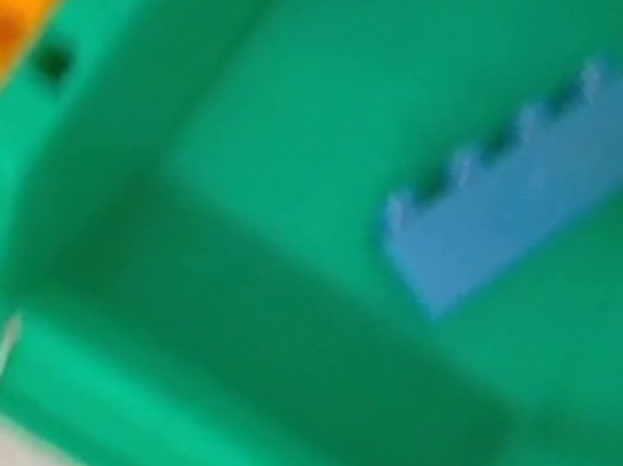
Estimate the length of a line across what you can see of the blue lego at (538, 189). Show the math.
Actual size ≈ 2.1 cm
Opposite edges: (504, 140), (565, 227)
Size in pixels = sqrt((565 - 504)^2 + (227 - 140)^2) = 106 px
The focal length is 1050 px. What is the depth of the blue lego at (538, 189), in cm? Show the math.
Distance from the camera = focal length * actual size / size in pixels = 1050 * 2.1 / 106 = 20.8 cm
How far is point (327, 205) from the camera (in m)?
0.23
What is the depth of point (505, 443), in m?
0.23
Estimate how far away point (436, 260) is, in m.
0.20
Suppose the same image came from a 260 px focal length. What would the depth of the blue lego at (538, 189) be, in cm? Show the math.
Distance from the camera = focal length * actual size / size in pixels = 260 * 2.1 / 106 = 5.2 cm
